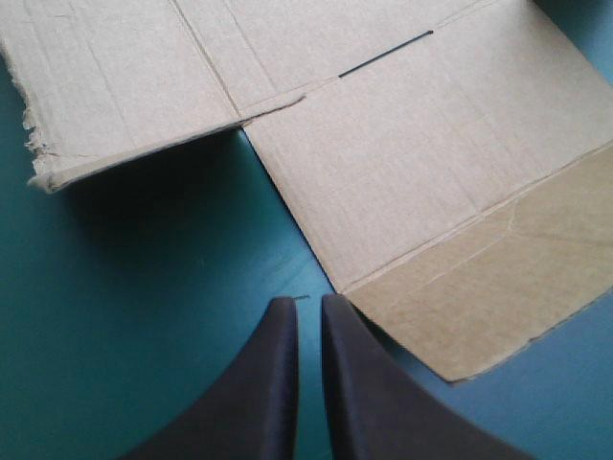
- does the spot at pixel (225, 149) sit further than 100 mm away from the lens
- Yes.
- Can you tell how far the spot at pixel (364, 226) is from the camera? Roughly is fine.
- 223 mm.
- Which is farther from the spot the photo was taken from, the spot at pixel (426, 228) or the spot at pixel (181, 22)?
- The spot at pixel (181, 22).
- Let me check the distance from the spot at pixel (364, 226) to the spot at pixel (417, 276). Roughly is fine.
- 33 mm.
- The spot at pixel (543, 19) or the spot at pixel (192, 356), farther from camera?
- The spot at pixel (543, 19).
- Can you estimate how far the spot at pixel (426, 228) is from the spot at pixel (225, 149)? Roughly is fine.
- 107 mm.
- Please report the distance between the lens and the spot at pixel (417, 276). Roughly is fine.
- 209 mm.
